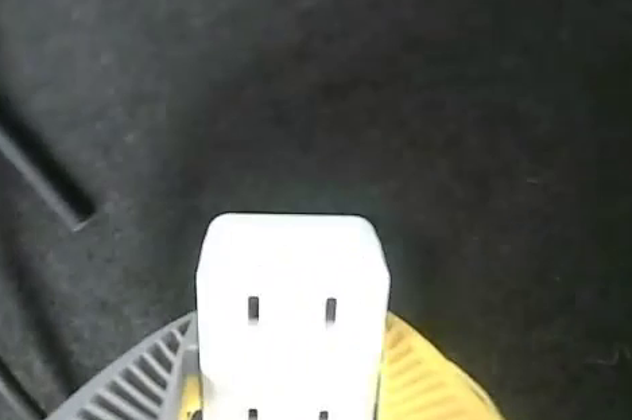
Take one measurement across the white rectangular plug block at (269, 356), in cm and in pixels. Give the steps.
Real span ~ 3.0 cm
Edges: (200, 356), (379, 356)
Apparent span = 379 - 200 = 179 px
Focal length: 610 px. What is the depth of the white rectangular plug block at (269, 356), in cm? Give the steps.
Depth = focal length * real span / apparent span = 610 * 3.0 / 179 = 10.2 cm
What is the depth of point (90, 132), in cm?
10.7
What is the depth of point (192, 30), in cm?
10.1
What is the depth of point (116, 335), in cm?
12.1
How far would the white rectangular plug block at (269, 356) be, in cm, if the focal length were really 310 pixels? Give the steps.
Depth = focal length * real span / apparent span = 310 * 3.0 / 179 = 5.2 cm
